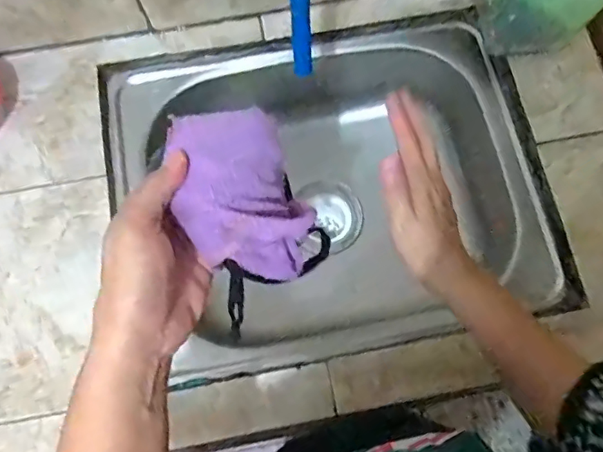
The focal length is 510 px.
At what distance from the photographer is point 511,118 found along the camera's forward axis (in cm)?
60.9

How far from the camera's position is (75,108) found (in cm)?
62.1

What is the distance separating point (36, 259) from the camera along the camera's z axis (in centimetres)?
57.3

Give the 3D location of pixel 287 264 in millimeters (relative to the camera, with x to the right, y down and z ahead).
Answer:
(-10, 29, 378)

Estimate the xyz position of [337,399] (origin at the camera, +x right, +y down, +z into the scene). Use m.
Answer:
(0.037, 0.178, 0.523)

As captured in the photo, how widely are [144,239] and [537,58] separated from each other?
20.22 inches

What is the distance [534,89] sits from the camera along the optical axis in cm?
59.4

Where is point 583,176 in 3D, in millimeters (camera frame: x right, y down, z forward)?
(320, -56, 572)

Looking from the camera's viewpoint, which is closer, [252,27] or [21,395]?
[21,395]

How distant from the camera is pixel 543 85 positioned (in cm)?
59.0

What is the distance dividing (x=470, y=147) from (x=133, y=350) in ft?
1.629

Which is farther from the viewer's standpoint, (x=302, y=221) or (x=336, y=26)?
(x=336, y=26)

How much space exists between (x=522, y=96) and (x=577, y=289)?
0.763 feet

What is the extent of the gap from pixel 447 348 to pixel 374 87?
36.6 cm

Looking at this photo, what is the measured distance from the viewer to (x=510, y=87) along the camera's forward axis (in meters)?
0.609

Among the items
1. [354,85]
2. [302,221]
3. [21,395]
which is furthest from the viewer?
[354,85]

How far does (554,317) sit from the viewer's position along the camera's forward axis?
560 millimetres

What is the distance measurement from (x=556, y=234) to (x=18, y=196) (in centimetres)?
61.2

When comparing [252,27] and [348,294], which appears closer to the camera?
[252,27]

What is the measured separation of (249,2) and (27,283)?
40.8 centimetres

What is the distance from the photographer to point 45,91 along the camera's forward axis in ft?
2.050

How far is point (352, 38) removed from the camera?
660 mm

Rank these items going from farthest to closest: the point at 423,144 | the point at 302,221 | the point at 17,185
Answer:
the point at 17,185 > the point at 423,144 > the point at 302,221
